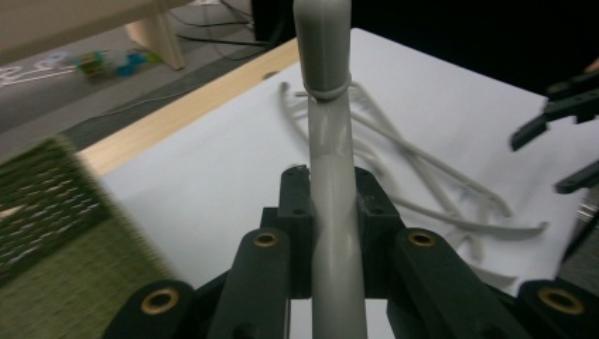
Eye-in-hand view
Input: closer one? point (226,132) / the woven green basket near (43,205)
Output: The woven green basket near (43,205)
